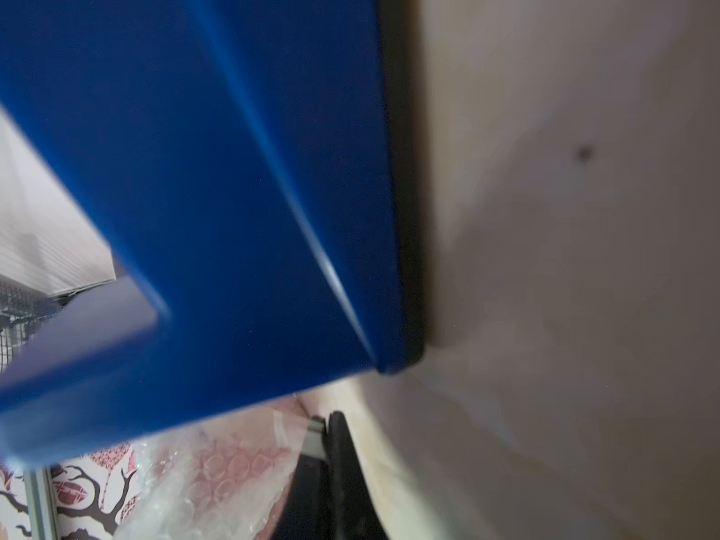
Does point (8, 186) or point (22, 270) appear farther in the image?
point (22, 270)

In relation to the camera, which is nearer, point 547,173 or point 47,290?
point 547,173

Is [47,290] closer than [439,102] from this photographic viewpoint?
No

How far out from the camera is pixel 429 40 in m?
0.04

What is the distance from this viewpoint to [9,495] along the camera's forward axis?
53.7 cm

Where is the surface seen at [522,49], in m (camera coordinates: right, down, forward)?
(0.018, -0.024, 0.036)

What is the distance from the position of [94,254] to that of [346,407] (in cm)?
67.4

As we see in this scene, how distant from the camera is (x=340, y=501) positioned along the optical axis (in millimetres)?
63

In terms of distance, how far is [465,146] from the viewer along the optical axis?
45 mm

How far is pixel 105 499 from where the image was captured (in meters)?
0.60

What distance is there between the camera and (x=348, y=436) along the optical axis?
0.274 feet

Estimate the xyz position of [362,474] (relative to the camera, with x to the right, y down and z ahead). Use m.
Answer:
(0.000, 0.044, 0.071)

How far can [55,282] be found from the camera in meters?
0.58

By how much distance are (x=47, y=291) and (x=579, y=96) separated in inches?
35.89

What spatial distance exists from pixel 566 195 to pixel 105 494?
0.91 meters

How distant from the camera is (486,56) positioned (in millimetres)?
39

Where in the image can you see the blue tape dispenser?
(212, 187)

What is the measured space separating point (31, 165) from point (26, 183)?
0.04 m
